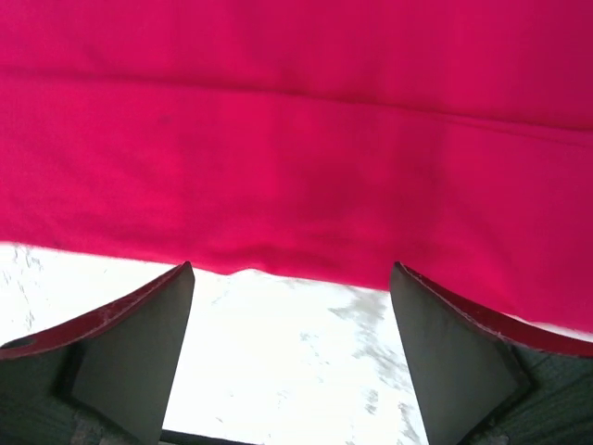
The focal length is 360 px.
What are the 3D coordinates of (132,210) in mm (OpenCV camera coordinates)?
(-101, -8, 226)

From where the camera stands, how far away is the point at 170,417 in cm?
26.9

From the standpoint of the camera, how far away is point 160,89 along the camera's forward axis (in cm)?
20.3

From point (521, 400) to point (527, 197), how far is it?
0.150m

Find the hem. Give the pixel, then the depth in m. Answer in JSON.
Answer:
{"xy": [278, 255], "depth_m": 0.216}

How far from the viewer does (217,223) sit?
0.715ft

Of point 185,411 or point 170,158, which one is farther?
point 185,411

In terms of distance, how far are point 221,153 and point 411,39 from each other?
0.378 ft

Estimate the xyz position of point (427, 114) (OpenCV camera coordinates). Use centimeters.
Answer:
(6.7, -5.5, 18.3)

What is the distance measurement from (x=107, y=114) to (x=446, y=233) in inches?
8.07

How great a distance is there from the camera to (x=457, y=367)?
3.50 inches

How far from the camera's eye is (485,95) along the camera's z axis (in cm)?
17.7

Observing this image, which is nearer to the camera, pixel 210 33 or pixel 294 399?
pixel 210 33

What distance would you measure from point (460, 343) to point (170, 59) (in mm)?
195

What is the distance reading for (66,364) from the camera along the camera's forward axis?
68 mm

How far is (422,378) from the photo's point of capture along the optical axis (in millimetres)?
114

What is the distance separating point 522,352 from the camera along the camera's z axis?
6.4 centimetres

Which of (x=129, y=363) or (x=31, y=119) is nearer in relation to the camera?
(x=129, y=363)
